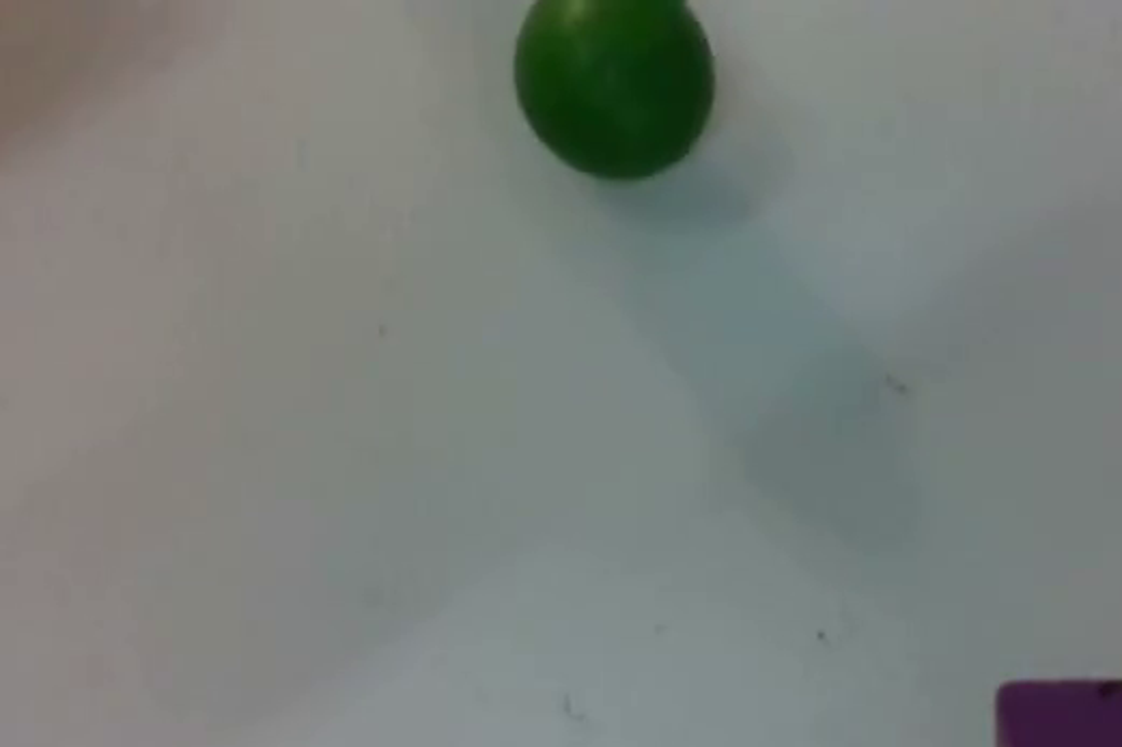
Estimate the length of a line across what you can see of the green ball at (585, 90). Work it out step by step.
True size ≈ 4.3 cm
Endpoints: (515, 90), (713, 90)
Size in pixels = 713 − 515 = 198 px
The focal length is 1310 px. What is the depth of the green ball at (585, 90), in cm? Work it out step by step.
Distance = focal length × true size ÷ size in pixels = 1310 × 4.3 ÷ 198 = 28.4 cm
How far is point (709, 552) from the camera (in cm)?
31.1
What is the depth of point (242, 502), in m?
0.296
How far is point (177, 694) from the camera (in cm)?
29.1
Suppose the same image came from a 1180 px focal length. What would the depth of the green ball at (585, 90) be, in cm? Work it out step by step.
Distance = focal length × true size ÷ size in pixels = 1180 × 4.3 ÷ 198 = 25.6 cm
